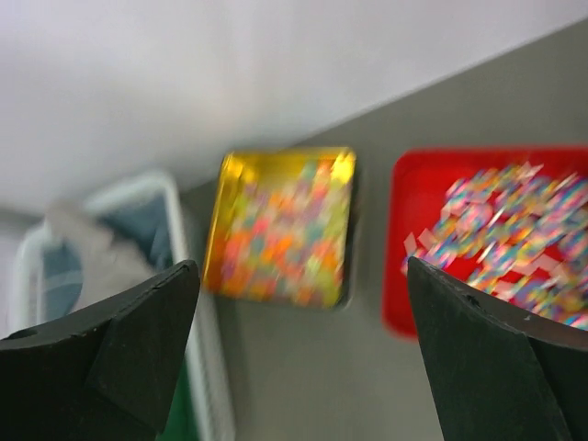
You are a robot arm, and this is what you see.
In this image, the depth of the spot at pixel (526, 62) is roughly 40.3 cm.
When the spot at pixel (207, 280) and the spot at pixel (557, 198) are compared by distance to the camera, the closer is the spot at pixel (557, 198).
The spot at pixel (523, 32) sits 39.6 cm from the camera.
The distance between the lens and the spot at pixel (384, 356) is 38.1 cm.
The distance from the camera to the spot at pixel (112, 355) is 8.3 cm.
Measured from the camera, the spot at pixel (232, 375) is 43.3 cm away.
